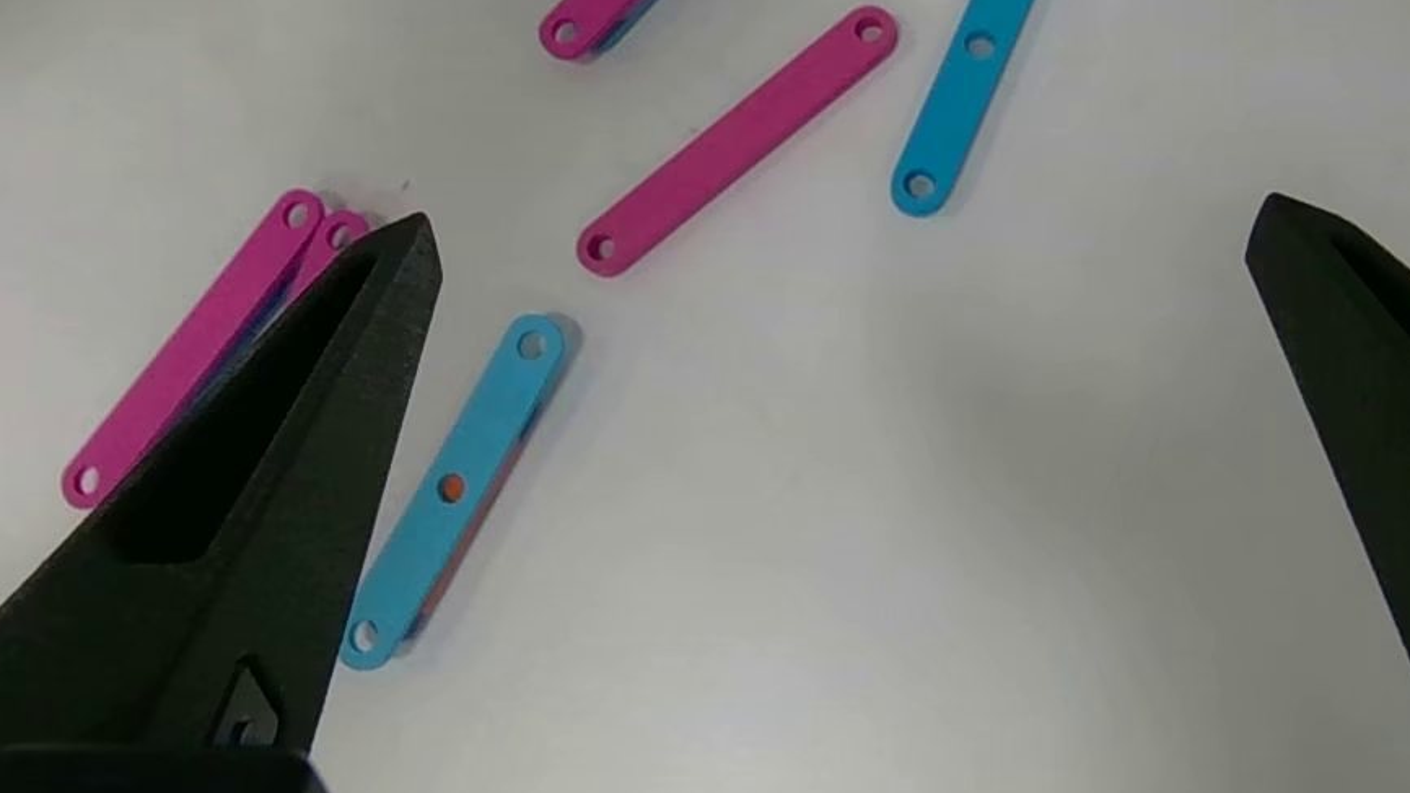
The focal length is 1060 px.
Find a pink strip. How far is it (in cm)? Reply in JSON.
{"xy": [853, 46], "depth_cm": 34.2}
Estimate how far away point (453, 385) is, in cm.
34.7
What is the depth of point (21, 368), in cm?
38.4
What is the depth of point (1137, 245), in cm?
31.6
